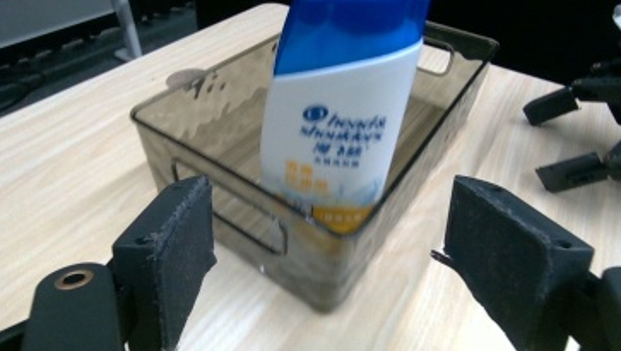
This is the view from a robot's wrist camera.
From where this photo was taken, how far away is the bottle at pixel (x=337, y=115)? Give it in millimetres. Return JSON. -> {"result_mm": 143}
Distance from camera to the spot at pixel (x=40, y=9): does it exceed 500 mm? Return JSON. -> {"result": true}
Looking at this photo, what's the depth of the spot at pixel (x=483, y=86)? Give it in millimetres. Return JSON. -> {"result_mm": 425}
